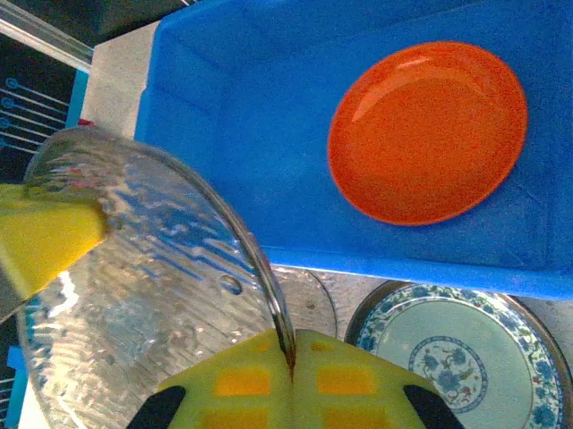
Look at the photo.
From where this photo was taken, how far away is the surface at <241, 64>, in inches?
16.1 inches.
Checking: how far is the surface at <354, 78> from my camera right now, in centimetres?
33.5 centimetres.
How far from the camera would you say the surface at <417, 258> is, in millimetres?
279 millimetres.
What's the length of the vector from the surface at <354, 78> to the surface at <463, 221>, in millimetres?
168 millimetres.
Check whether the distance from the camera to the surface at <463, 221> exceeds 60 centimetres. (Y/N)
N.
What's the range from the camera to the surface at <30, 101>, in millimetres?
642 millimetres.
